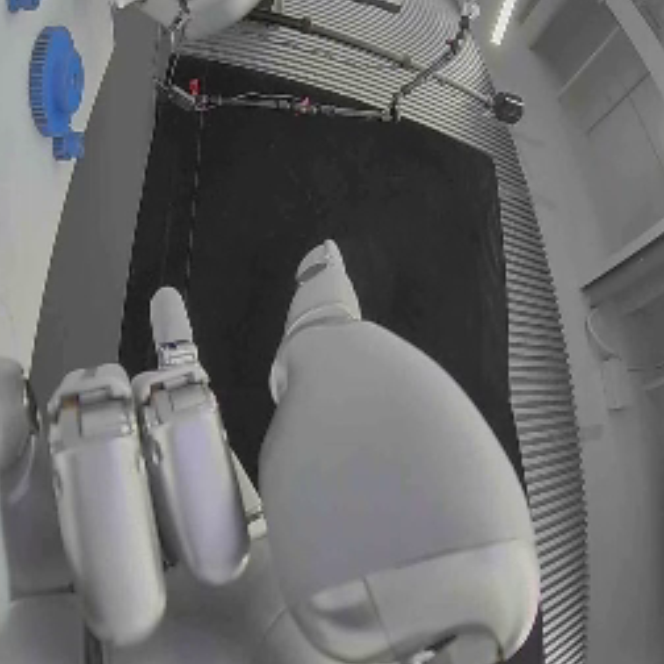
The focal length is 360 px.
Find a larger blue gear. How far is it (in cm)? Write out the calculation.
Pixel: (56, 77)
Edges: (56, 27), (56, 135)
Size in the image = 135 - 27 = 108 px
Real size ≈ 5.7 cm
Depth = focal length × real size / size in the image = 360 × 5.7 / 108 = 19.0 cm
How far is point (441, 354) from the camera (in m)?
0.982
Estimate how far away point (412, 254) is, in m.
1.003
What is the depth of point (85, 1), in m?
0.215
